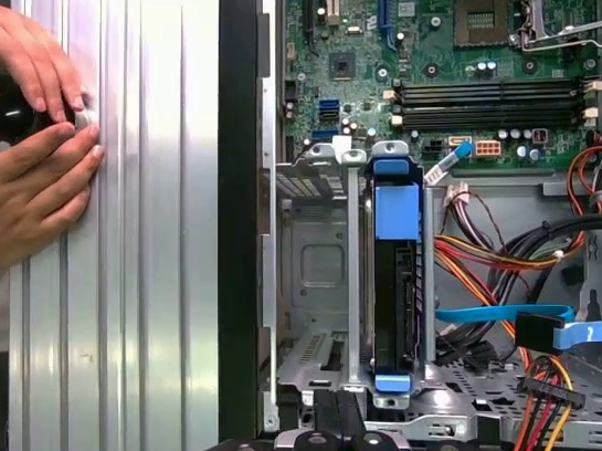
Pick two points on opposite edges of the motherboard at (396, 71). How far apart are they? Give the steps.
True span ≈ 24.6 cm
Opposite edges: (285, 71), (598, 71)
Span in the image = 598 - 285 = 313 px
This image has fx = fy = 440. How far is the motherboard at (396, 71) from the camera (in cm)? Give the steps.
Distance from the camera = focal length × true span / span in the image = 440 × 24.6 / 313 = 34.6 cm
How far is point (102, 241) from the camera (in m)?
0.406
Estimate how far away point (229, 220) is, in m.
0.209
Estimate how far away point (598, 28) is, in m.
0.320
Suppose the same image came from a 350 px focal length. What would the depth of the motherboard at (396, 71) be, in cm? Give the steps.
Distance from the camera = focal length × true span / span in the image = 350 × 24.6 / 313 = 27.5 cm
